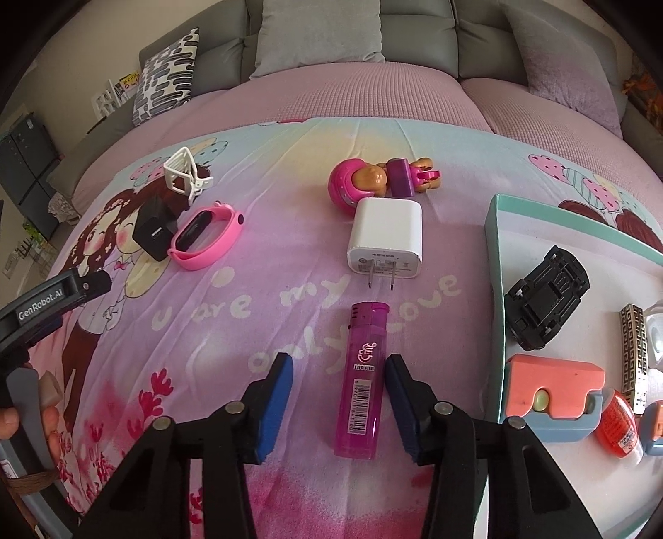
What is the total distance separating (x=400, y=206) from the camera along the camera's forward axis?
0.476 ft

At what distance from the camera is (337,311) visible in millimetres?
145

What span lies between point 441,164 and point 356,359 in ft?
0.612

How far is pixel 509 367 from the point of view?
9.3 cm

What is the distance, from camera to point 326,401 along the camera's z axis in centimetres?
12.1

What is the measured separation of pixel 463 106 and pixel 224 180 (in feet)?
1.302

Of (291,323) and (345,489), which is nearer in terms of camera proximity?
(345,489)

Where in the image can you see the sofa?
[414,32]

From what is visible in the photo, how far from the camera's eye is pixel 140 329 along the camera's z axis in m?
0.157

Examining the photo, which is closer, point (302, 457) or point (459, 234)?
point (302, 457)

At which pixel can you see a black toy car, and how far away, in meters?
[546,302], 0.096 meters

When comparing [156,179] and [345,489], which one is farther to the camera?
[156,179]

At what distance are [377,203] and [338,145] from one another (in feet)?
0.413

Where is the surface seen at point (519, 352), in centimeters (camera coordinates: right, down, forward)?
(10.1, 3.3, 11.0)

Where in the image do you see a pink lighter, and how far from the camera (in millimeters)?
(362, 381), 112 millimeters

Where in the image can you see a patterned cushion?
(165, 78)

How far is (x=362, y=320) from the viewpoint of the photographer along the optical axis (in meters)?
0.127

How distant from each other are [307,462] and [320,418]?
24mm

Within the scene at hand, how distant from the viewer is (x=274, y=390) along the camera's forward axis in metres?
0.093

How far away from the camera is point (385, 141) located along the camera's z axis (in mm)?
223

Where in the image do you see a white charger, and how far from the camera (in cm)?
[387,236], 13.5 cm

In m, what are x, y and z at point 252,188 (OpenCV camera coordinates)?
(-0.077, -0.096, 0.212)

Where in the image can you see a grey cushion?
(319,37)
